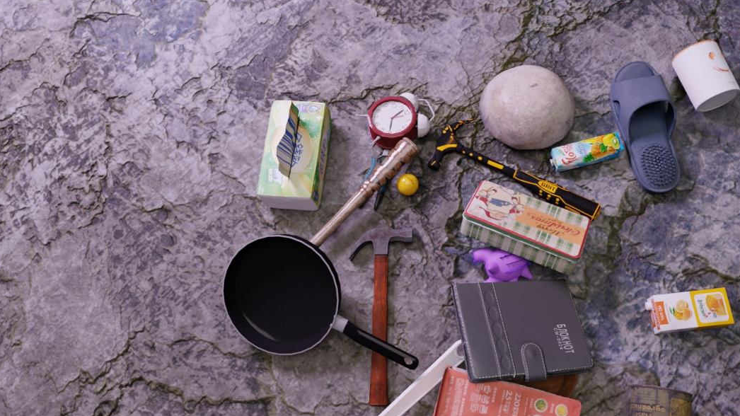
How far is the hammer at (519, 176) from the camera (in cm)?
117.7
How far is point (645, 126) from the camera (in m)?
1.124
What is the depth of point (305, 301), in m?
1.058
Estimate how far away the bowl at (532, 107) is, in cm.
118.7
